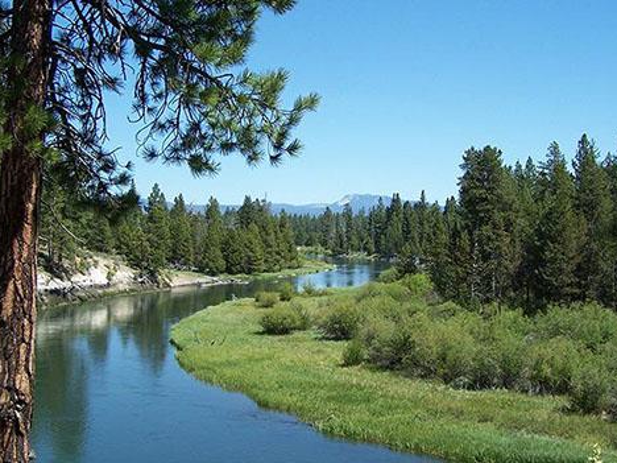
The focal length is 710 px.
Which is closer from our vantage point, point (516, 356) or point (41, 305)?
point (516, 356)

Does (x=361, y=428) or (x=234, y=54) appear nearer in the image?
(x=234, y=54)

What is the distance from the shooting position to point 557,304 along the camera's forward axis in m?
45.2

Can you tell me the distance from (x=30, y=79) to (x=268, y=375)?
25974mm

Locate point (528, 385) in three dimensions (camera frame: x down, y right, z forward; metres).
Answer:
(6.13, 8.72, 28.20)

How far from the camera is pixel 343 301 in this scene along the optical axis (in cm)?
4773

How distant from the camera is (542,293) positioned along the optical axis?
1992 inches

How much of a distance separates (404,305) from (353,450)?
24.7m

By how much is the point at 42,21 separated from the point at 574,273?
155 ft

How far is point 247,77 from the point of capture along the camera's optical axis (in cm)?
725

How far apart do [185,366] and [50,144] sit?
29.4 metres

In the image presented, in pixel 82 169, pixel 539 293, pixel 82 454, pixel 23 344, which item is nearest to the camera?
pixel 23 344

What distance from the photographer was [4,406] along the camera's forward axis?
20.4 ft

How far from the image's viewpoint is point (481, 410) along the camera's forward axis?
24.2 m

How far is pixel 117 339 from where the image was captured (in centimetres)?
4299

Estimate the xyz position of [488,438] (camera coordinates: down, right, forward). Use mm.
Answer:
(6095, 5300, 20914)

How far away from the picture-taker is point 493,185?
180ft

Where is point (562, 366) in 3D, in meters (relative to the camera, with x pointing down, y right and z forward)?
(5.24, 9.89, 27.65)

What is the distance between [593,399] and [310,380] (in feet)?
36.9

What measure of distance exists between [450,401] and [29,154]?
72.6 feet

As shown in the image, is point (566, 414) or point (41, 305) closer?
point (566, 414)

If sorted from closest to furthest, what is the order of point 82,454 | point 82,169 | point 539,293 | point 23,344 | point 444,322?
1. point 23,344
2. point 82,169
3. point 82,454
4. point 444,322
5. point 539,293

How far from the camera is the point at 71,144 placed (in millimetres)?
7339
